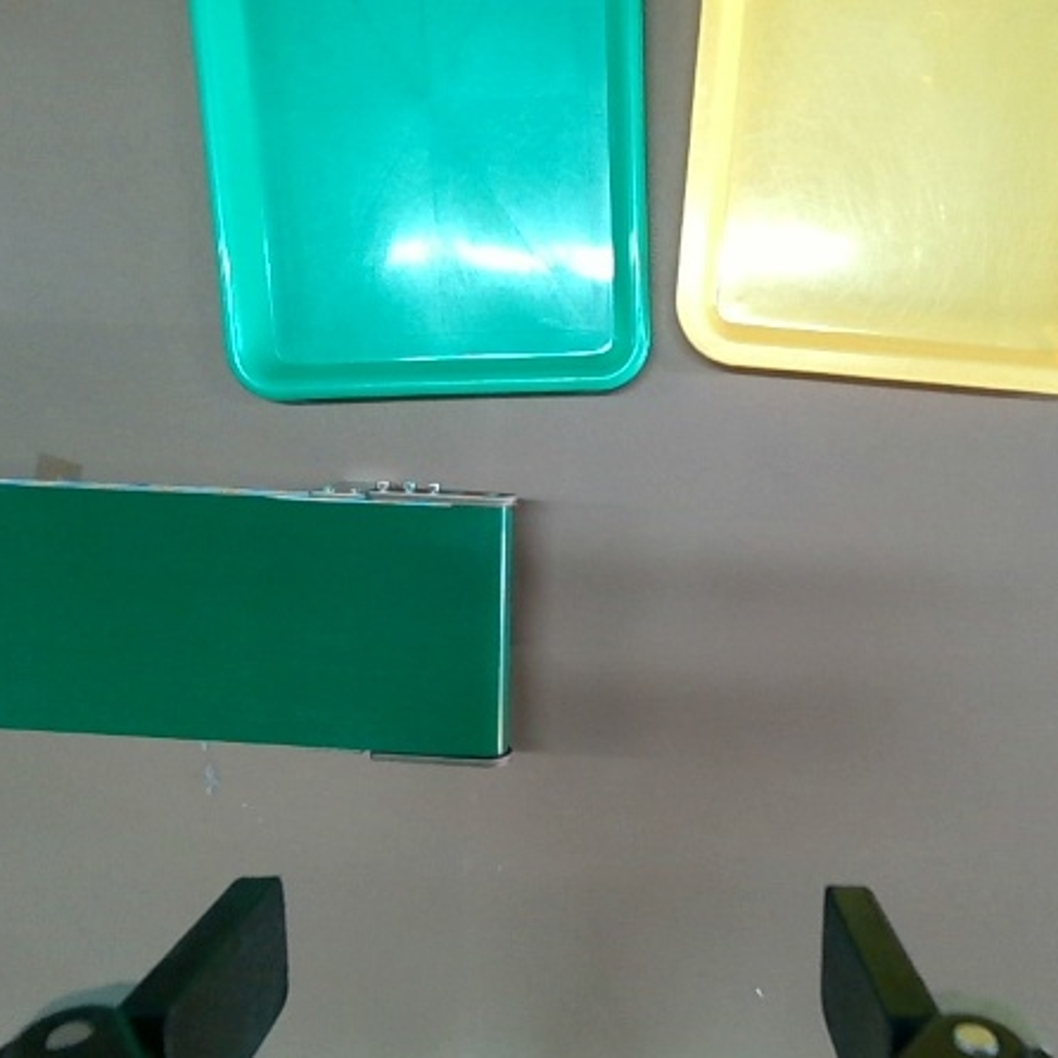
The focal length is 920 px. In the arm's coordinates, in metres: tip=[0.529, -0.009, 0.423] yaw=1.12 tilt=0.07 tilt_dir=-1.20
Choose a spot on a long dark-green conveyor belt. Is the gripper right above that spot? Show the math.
Long dark-green conveyor belt: pixel (181, 610)
Spot straight below the gripper: (634, 553)
Offset right in the image ≈ -0.261 m
Offset up in the image ≈ -0.021 m
Image right, in the arm's axes = (cos(yaw), sin(yaw)) = (cos(1.12), sin(1.12)) = (0.436, 0.900)
Image up, in the arm's axes = (-sin(yaw), cos(yaw)) = (-0.900, 0.436)
Move = offset right · image right + offset up · image up = -0.261 · (0.436, 0.900) + (-0.021) · (-0.900, 0.436) = (-0.095, -0.244) m
Goal = tip + move = (0.529, -0.009) + (-0.095, -0.244) = (0.434, -0.253) m
Length of the move = √((-0.095)² + (-0.244)²) = 0.262 m
Lined up (within 0.02 m)? 0.262 ≥ 0.02, so no
